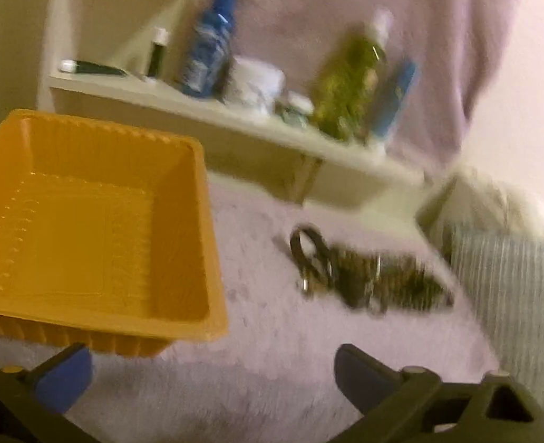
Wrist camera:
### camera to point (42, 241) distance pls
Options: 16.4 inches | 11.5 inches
11.5 inches

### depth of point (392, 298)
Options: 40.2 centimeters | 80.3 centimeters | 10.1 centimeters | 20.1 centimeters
40.2 centimeters

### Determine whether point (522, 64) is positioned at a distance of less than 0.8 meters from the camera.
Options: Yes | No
Yes

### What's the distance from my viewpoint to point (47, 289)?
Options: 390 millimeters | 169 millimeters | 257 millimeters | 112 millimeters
257 millimeters

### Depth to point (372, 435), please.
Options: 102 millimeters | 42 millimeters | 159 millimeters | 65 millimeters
65 millimeters

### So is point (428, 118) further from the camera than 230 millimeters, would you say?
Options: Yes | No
Yes

